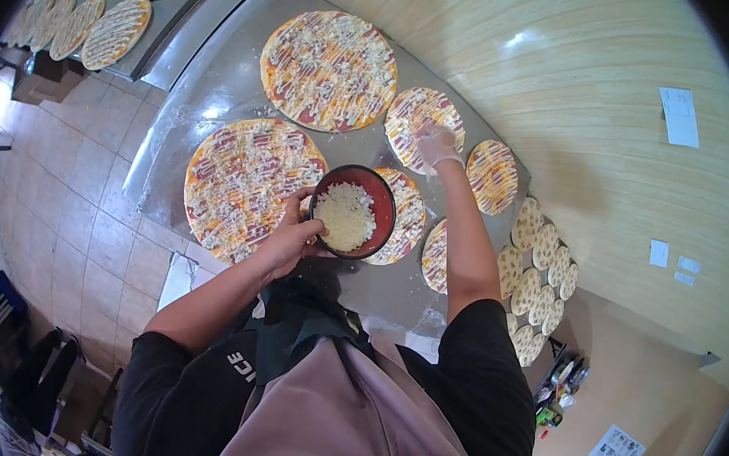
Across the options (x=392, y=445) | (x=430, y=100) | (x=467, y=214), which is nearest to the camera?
(x=392, y=445)

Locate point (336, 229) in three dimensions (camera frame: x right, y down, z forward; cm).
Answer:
(-4.6, 0.3, 43.7)

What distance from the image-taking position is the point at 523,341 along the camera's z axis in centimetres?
100.3

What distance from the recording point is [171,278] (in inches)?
41.28

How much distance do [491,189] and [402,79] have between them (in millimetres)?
365

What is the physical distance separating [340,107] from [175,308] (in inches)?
17.65

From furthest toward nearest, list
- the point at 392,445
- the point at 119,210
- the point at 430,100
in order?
1. the point at 119,210
2. the point at 430,100
3. the point at 392,445

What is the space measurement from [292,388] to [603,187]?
916 mm

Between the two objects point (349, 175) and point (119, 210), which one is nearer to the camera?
point (349, 175)

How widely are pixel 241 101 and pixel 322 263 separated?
374 mm

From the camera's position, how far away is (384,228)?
45.1 cm

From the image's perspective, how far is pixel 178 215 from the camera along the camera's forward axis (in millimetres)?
418

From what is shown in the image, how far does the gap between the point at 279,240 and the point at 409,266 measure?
1.284 ft

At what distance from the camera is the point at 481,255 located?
0.392 m

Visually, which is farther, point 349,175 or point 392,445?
point 349,175

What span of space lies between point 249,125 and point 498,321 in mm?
512

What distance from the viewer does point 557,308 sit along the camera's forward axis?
1.068m

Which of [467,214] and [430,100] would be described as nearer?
[467,214]

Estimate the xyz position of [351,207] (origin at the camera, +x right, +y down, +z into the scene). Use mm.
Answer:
(-22, -35, 463)

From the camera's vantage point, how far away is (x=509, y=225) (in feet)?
2.369

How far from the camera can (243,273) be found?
0.321 metres

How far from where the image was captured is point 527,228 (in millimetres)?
851

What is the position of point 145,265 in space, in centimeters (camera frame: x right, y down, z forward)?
(-109.0, 16.8, 99.9)
